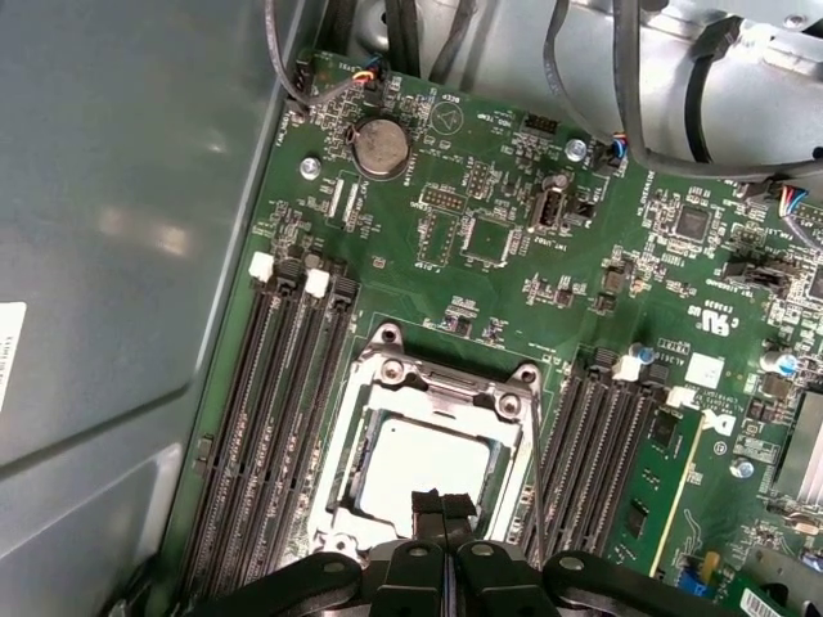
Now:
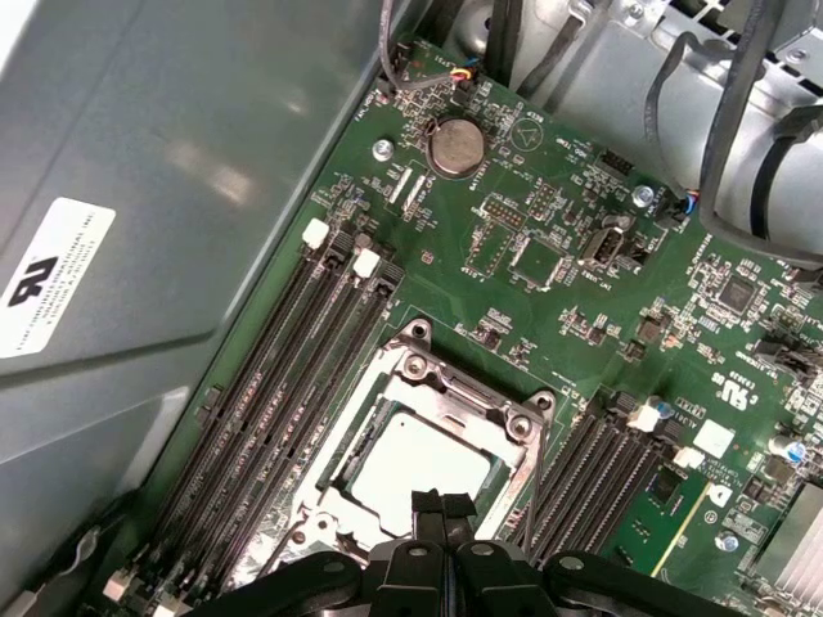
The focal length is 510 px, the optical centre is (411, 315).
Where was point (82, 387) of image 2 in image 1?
[52, 474]
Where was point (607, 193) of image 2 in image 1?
[540, 155]
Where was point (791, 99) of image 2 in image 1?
[702, 18]
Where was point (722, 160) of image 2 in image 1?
[634, 97]
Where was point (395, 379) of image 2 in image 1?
[376, 388]
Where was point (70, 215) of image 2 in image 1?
out of view
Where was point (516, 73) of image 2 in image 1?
[424, 60]
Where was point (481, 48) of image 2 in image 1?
[384, 44]
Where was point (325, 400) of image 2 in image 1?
[314, 424]
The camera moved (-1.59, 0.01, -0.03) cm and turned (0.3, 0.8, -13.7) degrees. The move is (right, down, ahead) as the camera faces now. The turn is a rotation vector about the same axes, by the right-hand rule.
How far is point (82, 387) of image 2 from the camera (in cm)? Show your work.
Match in image 1: (52, 474)
Lens distortion: small
Without the rotation = (52, 474) rotated by (-0.3, -0.8, 13.7) degrees = (13, 387)
Disparity in x = 13 - 82 = -69 px
Pixels from centre = 13 - 411 = -398 px
Depth = (focal length * move right - pixels from centre * move ahead) / disparity = (510 * (-1.59) - (-398) * (-0.03)) / (-69) = (-810.9 - 11.94) / (-69) = -822.84 / (-69) = 11.9 cm
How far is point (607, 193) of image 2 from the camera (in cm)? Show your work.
Match in image 1: (540, 155)
Lens distortion: small
Without the rotation = (540, 155) rotated by (-0.3, -0.8, 13.7) degrees = (566, 193)
Disparity in x = 566 - 607 = -41 px
Pixels from centre = 566 - 411 = 155 px
Depth = (focal length * move right - pixels from centre * move ahead) / disparity = (510 * (-1.59) - 155 * (-0.03)) / (-41) = (-810.9 - (-4.65)) / (-41) = -806.25 / (-41) = 19.7 cm
